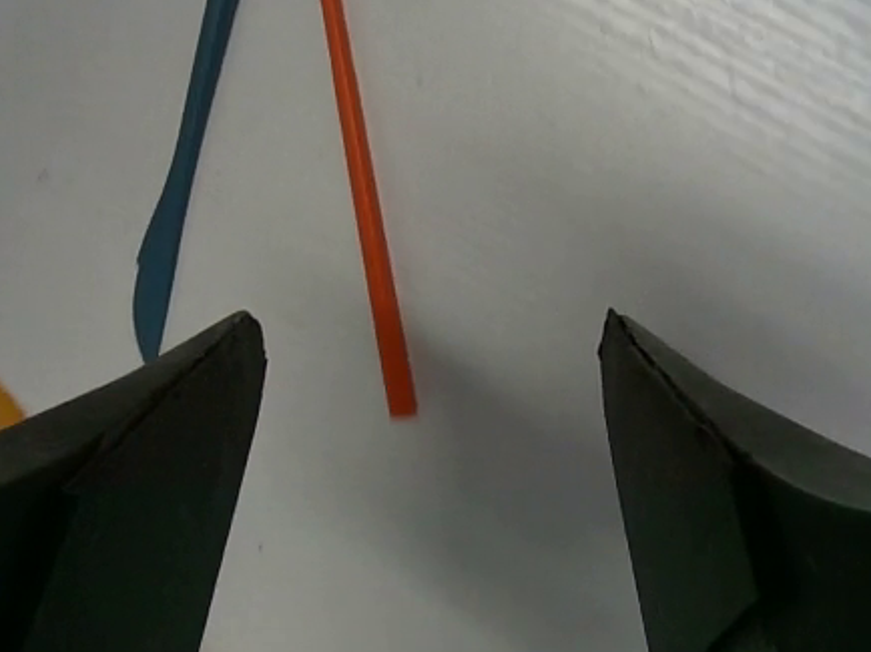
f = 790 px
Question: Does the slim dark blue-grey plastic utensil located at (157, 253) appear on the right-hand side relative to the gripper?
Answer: No

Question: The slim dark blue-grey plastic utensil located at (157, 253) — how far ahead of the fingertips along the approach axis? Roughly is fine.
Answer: 3 inches

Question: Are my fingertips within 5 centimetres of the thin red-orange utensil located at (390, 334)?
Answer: No

